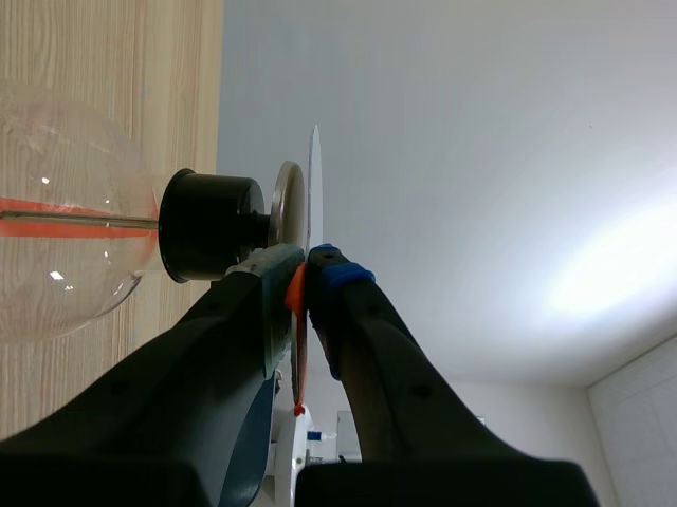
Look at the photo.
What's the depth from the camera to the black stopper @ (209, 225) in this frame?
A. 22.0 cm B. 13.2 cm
B. 13.2 cm
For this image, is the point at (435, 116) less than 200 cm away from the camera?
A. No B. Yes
B. Yes
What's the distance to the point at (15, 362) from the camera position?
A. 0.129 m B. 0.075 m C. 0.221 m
C. 0.221 m
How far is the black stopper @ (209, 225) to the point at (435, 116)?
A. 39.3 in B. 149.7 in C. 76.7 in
A. 39.3 in
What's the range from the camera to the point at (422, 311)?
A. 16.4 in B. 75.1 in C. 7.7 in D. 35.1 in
B. 75.1 in
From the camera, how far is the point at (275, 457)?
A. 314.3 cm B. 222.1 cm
B. 222.1 cm
